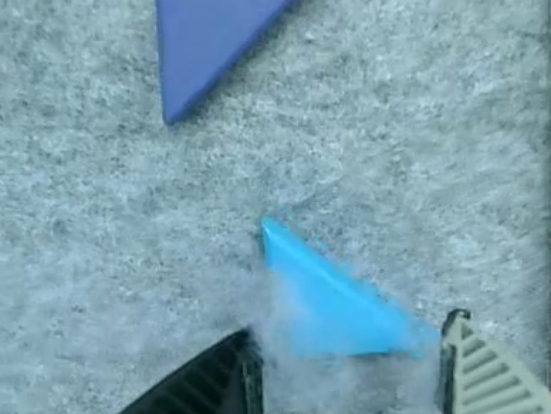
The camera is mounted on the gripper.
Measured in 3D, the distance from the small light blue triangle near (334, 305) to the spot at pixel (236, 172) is 1.4 inches.
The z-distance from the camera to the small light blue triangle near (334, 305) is 5.6 inches.
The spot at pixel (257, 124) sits 5.4 inches from the camera.
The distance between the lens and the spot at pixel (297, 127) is 5.4 inches.
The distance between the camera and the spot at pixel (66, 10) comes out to 5.2 inches.
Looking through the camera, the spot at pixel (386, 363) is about 6.0 inches away.
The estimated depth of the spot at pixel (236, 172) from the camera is 5.6 inches.
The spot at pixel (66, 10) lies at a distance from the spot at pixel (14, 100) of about 0.9 inches.
